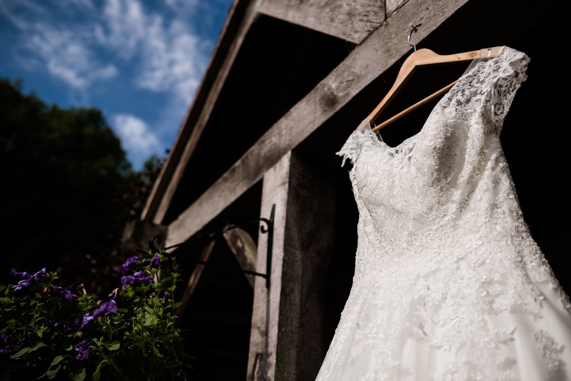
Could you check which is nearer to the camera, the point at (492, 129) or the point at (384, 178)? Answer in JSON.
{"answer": "point at (492, 129)"}
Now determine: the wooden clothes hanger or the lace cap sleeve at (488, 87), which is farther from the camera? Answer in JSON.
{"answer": "wooden clothes hanger"}
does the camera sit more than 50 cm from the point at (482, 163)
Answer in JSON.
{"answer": true}
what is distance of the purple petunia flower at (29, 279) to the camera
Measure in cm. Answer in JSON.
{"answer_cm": 83}
